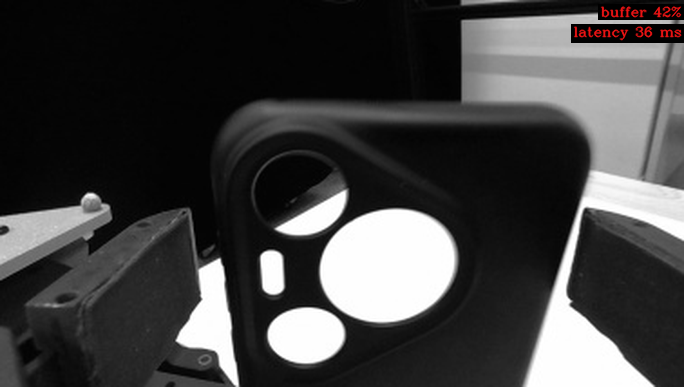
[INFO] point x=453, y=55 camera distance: 1.371 m
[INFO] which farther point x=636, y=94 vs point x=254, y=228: point x=636, y=94
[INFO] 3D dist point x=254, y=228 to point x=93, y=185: 1.153 m
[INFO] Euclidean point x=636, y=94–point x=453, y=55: 0.582 m
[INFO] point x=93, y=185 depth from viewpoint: 1.034 m
